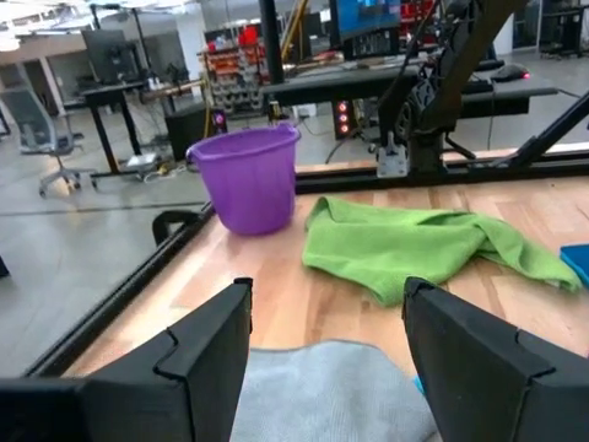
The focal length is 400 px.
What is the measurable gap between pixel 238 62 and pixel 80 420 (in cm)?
573.6

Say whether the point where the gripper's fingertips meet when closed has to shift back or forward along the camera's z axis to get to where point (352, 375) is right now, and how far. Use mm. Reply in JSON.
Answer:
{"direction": "forward", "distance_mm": 174}

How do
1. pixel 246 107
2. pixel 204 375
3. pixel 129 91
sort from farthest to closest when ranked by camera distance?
pixel 246 107 → pixel 129 91 → pixel 204 375

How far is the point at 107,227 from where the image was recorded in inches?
120.03

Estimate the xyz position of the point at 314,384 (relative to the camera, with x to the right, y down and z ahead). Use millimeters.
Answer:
(14, 116, 280)

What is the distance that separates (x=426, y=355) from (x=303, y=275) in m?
0.383

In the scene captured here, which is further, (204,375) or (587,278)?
(587,278)

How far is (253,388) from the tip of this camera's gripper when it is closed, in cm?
22.5

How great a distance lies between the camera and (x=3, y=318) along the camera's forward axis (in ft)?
6.851

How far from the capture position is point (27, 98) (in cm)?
373.4

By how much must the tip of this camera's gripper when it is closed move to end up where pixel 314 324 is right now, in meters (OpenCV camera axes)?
(0.010, 0.081, 0.277)

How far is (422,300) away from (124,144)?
5.012 m

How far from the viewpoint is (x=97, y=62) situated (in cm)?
351.5

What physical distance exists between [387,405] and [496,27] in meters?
0.428

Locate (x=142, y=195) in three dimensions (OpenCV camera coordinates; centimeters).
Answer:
(-139.4, -23.0, 364.5)

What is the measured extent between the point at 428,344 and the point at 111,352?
38.2 cm

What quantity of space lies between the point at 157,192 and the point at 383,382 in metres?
3.644

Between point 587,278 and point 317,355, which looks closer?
point 317,355

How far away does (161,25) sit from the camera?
16.528 ft

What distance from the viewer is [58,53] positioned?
5.079 m

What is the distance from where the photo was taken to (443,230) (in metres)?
0.459

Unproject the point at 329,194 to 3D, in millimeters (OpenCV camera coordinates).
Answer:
(62, -47, 708)

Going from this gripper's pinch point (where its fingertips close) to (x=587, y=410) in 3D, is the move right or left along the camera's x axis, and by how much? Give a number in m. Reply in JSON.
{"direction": "right", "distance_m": 0.026}

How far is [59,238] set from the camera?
3.002 m

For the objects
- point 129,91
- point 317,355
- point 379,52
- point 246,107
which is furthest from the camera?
point 246,107

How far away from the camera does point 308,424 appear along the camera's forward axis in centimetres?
25.1

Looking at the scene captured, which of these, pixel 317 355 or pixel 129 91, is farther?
pixel 129 91
